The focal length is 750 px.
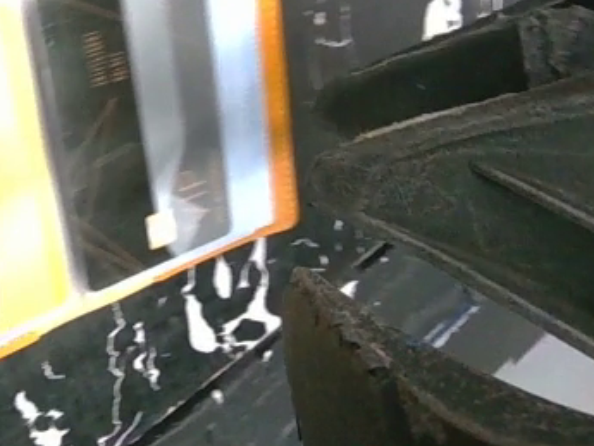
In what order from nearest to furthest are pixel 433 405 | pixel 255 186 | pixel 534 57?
1. pixel 433 405
2. pixel 534 57
3. pixel 255 186

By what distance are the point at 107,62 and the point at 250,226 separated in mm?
80

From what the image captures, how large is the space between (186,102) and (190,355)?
92 mm

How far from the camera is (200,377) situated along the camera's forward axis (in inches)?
10.48

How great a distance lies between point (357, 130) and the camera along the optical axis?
21.4 cm

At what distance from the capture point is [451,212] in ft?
0.544

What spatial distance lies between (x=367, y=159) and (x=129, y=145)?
0.254 feet

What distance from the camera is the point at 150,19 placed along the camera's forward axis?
203 millimetres

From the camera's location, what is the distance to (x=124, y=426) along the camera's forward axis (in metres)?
0.245

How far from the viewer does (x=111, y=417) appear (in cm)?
24.0

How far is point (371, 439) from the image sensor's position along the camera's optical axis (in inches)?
3.85

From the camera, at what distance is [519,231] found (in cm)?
16.6

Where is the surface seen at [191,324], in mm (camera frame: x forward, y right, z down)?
(256, -36, 35)

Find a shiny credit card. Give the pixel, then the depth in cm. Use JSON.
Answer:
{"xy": [143, 123], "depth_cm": 20.9}

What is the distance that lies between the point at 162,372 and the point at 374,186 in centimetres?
12.2

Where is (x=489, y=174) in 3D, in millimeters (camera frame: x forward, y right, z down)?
(160, 38, -10)

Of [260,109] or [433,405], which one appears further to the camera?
[260,109]

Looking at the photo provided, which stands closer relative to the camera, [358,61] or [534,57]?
[534,57]
